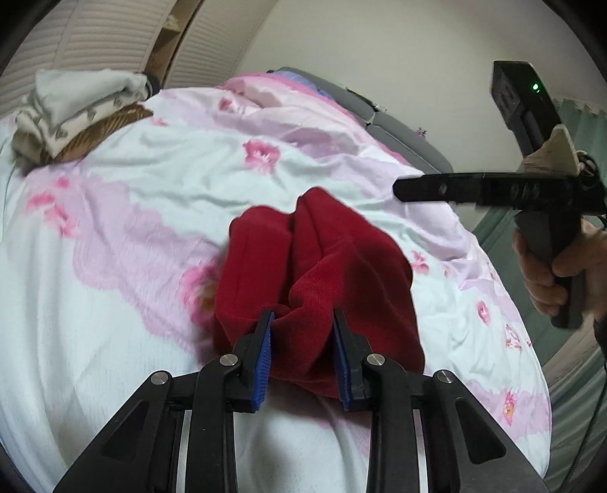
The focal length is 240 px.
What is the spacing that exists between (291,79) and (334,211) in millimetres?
1309

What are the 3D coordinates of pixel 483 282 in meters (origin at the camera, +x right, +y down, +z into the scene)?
(0.508, 0.095, 0.516)

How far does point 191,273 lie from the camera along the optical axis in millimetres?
202

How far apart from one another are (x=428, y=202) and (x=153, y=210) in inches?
10.04

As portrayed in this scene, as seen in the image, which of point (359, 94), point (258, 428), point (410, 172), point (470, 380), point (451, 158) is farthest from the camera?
point (451, 158)

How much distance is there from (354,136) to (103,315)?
51.2 cm

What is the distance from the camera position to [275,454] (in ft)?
0.340

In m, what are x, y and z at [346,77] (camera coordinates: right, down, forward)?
(0.388, -1.541, 1.709)

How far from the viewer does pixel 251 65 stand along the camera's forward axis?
1.756 metres

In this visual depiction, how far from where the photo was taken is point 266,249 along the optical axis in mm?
160

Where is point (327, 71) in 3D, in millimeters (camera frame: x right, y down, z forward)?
(224, -1612, 1706)

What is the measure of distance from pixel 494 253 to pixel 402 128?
55.42 inches

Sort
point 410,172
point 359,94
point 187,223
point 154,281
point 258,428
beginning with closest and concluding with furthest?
point 258,428 < point 154,281 < point 187,223 < point 410,172 < point 359,94

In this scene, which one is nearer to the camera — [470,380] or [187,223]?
[187,223]

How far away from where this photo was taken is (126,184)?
0.221 metres

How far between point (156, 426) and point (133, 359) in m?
0.098

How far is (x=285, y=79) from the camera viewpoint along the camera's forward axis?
105.9 cm

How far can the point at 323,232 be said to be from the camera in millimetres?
161

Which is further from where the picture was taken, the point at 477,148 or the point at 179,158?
the point at 477,148

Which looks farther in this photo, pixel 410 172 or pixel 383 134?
pixel 383 134

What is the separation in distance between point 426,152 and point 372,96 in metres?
0.705

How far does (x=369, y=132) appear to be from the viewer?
1.661 metres

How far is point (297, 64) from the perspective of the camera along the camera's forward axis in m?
1.708
